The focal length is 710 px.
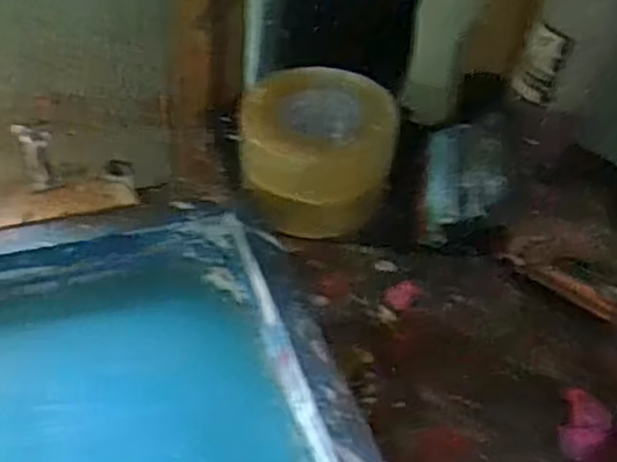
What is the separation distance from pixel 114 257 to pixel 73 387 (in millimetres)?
123

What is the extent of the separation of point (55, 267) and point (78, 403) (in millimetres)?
132

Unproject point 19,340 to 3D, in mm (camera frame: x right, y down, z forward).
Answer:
(-236, 90, 570)

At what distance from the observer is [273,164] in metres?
0.624

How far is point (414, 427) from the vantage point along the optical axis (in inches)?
20.97

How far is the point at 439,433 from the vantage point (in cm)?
52.9

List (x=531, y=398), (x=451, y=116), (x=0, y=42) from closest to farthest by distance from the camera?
(x=531, y=398), (x=0, y=42), (x=451, y=116)

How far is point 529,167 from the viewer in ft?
2.366

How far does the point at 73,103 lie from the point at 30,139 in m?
0.114

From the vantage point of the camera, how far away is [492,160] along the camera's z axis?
68.5 centimetres

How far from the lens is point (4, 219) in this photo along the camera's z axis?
601 millimetres

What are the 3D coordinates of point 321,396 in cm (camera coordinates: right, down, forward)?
(0.9, 11.4, 49.2)

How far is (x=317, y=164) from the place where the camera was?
2.043 feet

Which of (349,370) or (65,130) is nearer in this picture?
(349,370)

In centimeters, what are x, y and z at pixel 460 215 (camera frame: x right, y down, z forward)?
(13.6, -1.4, 64.6)

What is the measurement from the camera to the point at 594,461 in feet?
1.672

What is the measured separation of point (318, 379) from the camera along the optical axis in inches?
19.70

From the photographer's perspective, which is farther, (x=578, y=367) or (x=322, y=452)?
(x=578, y=367)

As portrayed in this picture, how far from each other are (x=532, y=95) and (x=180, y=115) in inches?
14.59

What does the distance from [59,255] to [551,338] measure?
416 mm

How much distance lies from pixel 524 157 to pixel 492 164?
0.061 metres

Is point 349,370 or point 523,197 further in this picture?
point 523,197

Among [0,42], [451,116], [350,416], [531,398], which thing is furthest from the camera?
[451,116]
